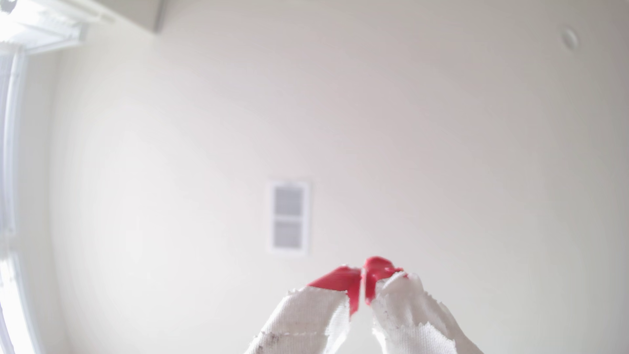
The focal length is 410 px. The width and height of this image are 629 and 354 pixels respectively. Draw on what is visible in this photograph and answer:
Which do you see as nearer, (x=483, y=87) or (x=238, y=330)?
(x=483, y=87)

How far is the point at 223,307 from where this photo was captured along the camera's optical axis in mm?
1459

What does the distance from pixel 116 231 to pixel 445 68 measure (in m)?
1.42

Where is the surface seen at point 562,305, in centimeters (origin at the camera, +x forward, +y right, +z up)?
(133.8, 96.3, -50.0)

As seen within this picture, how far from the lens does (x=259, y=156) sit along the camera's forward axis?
136.9 centimetres

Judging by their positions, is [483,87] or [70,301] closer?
[483,87]

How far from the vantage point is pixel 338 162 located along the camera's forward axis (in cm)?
134.9

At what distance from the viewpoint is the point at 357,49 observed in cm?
129.2

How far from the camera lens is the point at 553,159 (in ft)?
4.18

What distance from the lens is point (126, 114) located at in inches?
54.52

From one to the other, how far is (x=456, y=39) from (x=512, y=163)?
475mm

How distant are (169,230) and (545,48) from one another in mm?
1586

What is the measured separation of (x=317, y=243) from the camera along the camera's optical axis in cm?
139.2

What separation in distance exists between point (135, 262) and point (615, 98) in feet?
6.91

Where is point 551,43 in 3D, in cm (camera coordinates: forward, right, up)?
(121.4, 83.3, 53.6)

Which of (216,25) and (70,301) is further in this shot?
(70,301)

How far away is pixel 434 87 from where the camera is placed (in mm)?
1286

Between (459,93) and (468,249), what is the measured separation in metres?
0.55

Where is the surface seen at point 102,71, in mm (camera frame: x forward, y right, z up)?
(1374, -955, 477)

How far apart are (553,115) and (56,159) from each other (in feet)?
6.88

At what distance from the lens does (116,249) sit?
1.47 meters
